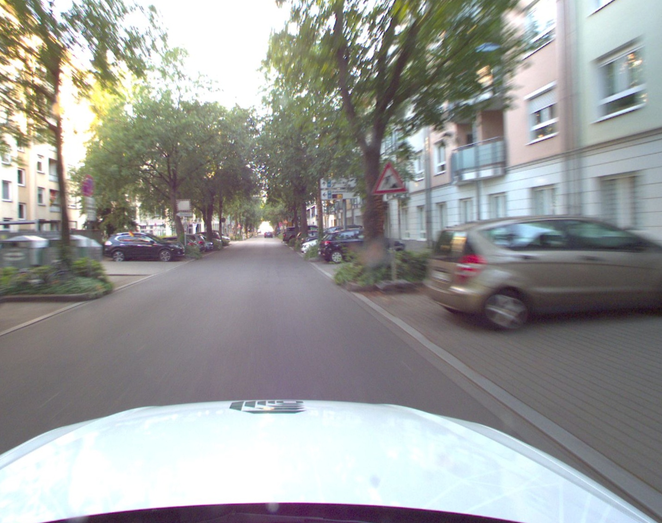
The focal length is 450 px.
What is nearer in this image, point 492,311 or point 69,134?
point 492,311

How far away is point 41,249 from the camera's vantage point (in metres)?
13.2

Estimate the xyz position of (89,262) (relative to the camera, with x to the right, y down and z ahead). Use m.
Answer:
(-6.99, 0.03, 12.02)

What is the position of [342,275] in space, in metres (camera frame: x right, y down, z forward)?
(0.22, 0.35, 12.88)

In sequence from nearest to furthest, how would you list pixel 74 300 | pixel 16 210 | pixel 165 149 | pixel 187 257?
pixel 74 300 < pixel 165 149 < pixel 187 257 < pixel 16 210

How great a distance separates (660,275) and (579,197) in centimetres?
705

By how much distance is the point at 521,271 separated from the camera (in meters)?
6.89

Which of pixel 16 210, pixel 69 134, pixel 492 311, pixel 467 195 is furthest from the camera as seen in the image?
pixel 16 210

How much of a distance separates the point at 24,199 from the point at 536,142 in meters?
36.1

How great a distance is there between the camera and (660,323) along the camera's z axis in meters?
6.57

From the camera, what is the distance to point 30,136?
11.8 metres

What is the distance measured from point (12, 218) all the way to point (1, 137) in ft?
77.8

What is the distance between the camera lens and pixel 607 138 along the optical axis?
12.6 m

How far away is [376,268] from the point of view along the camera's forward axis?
11.7m

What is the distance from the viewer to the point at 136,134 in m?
21.4

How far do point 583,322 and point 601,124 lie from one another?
7.88 m

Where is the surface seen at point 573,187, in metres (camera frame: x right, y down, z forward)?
(6.72, -2.14, 13.95)

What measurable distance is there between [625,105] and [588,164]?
2000 mm

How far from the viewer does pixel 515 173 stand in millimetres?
16836

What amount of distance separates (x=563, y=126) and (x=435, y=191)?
33.6 feet

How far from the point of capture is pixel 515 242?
697 cm

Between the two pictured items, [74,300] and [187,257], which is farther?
[187,257]

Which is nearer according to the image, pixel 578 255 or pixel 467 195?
pixel 578 255
